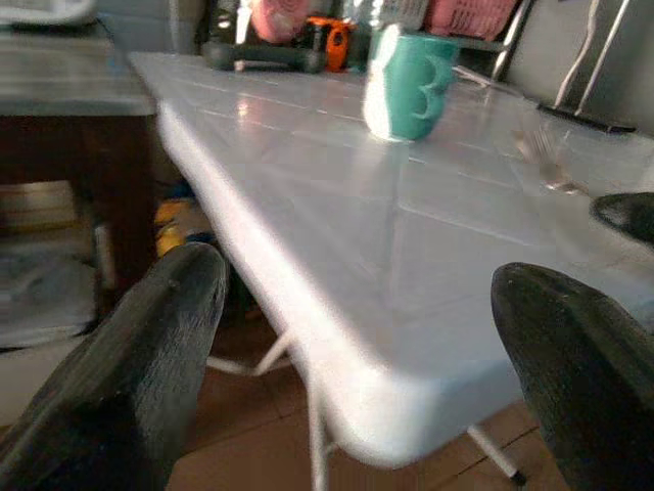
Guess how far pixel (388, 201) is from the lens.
27.9 centimeters
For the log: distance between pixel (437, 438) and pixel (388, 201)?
16.0 centimeters
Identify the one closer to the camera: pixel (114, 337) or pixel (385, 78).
pixel (114, 337)
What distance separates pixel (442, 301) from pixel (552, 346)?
11.3 centimeters
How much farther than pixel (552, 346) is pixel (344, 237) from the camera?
15.0 centimeters
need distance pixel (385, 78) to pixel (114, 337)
35.9 centimeters
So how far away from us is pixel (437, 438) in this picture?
15.6 centimeters
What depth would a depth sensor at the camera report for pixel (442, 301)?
18.8 centimeters
